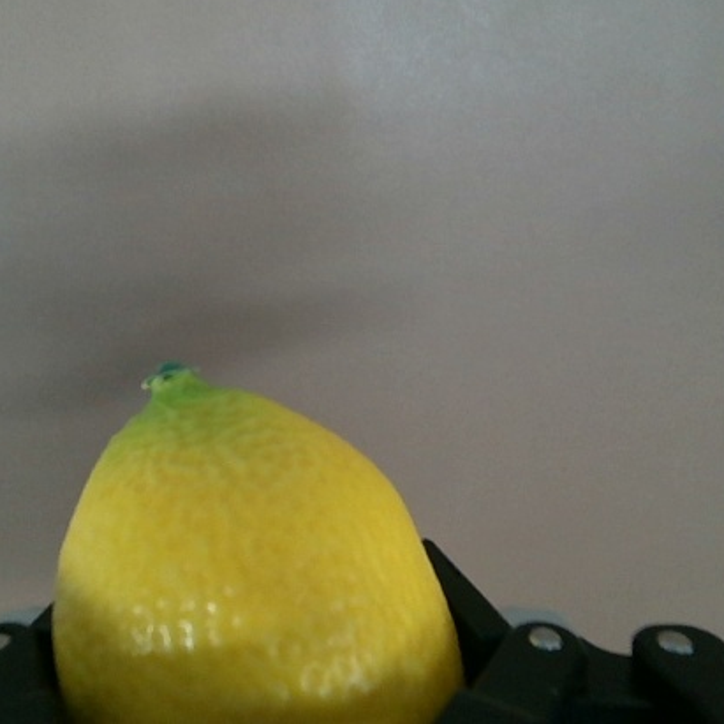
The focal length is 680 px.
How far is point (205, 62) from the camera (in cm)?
37.3
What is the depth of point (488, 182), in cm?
39.1
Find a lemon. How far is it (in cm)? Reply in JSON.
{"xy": [247, 578], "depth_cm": 9.2}
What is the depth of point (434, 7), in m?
0.365
